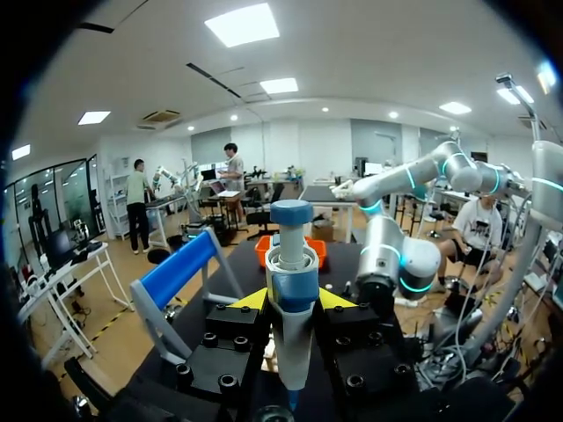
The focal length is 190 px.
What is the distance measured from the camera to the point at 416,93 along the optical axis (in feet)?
7.637

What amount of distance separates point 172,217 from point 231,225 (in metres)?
2.375

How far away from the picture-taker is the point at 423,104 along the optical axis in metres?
2.706

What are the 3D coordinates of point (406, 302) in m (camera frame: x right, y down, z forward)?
(1.054, 0.753, 1.341)

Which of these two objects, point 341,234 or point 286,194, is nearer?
point 341,234

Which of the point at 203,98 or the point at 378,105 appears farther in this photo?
the point at 378,105

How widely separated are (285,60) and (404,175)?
7.822 feet

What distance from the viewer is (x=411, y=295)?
37.8 cm

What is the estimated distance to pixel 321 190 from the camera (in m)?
2.772

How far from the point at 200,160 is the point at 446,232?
7.373 m

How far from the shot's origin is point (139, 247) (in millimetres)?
2647

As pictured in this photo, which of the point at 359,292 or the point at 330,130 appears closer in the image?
the point at 359,292

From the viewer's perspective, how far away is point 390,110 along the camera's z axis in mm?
3519

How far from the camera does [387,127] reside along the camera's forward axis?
4743mm

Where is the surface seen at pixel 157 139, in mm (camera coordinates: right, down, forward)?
(-3952, -2391, 4092)

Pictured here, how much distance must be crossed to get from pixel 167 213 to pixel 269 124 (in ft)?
13.521

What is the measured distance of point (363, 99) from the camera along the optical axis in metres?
3.211

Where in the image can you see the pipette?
(292, 264)
